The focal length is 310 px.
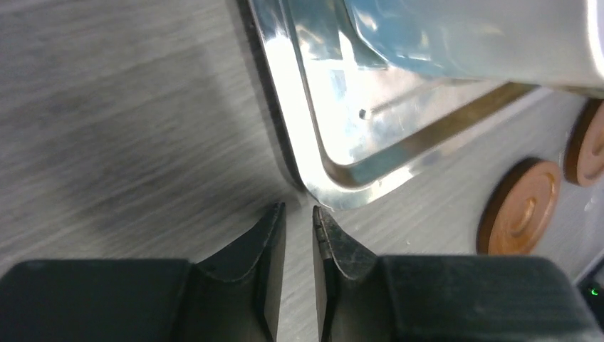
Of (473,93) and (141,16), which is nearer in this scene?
(141,16)

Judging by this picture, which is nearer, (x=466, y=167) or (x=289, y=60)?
(x=289, y=60)

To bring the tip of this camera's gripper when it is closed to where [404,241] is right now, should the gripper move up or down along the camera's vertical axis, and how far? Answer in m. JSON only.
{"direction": "down", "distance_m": 0.030}

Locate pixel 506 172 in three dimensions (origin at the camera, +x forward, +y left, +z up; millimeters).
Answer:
(252, -169, 0)

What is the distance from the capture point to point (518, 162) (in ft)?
0.84

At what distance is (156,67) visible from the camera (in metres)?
0.11

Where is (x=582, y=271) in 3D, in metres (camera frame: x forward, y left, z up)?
(0.461, -0.426, -0.149)

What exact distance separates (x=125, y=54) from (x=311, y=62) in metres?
0.07

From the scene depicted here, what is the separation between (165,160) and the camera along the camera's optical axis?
11.8 cm

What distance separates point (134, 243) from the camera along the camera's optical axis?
122mm

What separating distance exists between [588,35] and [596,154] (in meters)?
0.35

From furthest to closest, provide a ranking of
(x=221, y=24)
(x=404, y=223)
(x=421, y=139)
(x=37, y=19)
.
(x=404, y=223) > (x=421, y=139) > (x=221, y=24) > (x=37, y=19)

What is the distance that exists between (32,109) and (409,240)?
20.9 centimetres

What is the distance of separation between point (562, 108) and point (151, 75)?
0.32 metres

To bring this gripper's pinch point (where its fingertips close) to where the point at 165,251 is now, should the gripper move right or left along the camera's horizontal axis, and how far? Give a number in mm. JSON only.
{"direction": "left", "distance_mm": 55}

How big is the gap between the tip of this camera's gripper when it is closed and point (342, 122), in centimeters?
4.9

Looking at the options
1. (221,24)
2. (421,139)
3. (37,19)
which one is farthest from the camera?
(421,139)

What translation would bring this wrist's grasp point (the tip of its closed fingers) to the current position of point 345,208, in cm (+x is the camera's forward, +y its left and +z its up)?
(1.1, -2.5, -0.1)

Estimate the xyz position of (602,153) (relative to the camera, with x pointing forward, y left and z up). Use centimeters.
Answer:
(32.3, -32.0, 2.1)

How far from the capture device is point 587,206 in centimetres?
37.9

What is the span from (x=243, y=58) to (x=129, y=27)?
0.04 m

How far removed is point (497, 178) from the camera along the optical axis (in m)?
0.25

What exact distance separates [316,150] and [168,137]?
0.205ft

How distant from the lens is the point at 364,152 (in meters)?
0.17

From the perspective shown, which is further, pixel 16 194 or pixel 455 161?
pixel 455 161

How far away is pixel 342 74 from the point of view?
5.68 inches

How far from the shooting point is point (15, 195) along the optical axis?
98 mm
